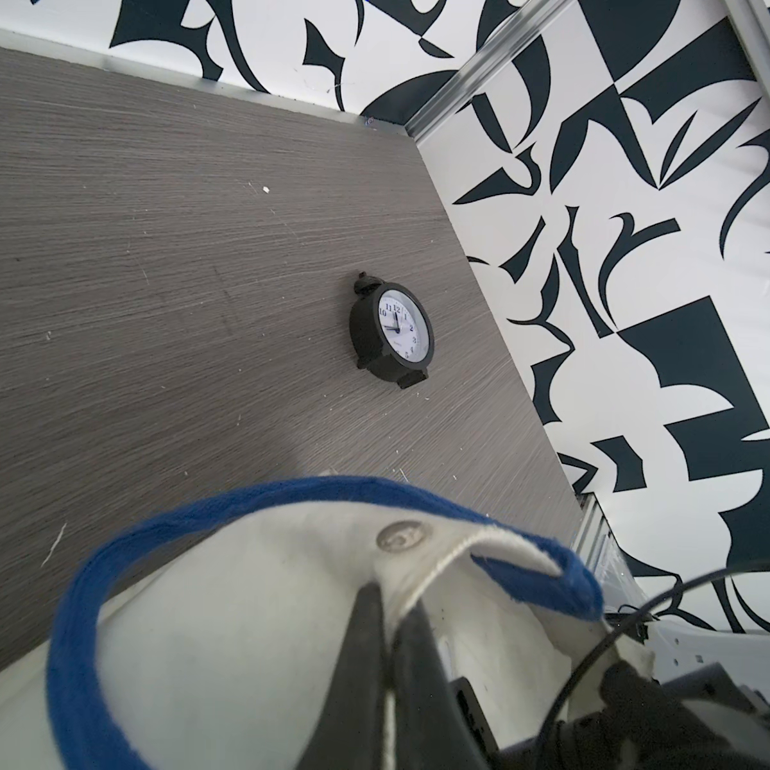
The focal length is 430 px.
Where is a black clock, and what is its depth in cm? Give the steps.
Location: (392, 332)
Edge pixels: (385, 380), (399, 284)
Size in pixels = sqrt((399 - 385)**2 + (380 - 284)**2) = 97 px
True size ~ 11.0 cm
Distance from the camera = focal length * true size / size in pixels = 430 * 11.0 / 97 = 48.8 cm
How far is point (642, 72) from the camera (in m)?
0.61
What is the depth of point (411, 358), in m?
0.48
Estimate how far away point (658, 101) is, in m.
0.61
